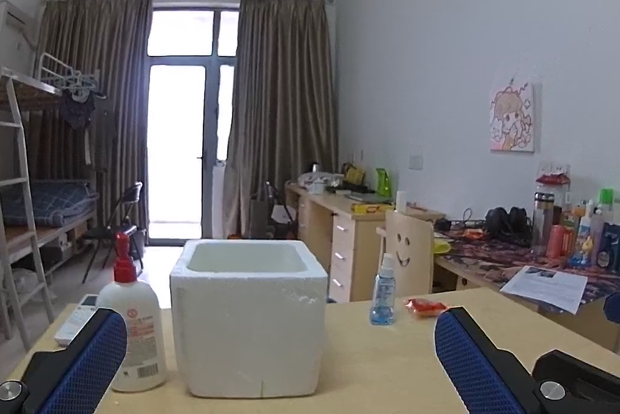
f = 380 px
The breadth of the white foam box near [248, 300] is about 16.8 cm.
